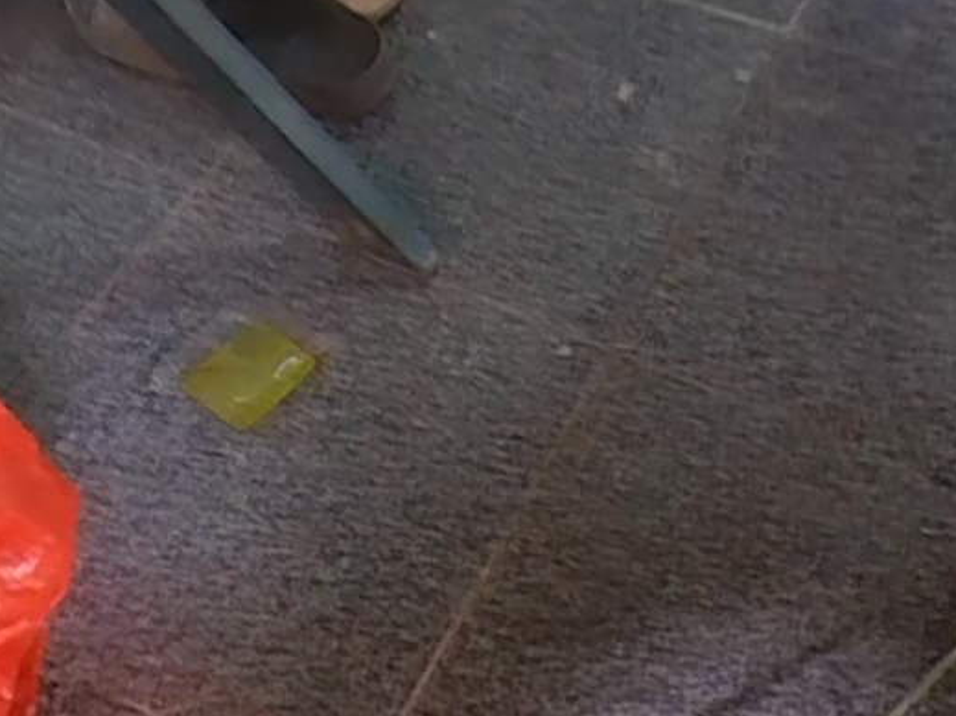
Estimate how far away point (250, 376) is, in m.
0.650
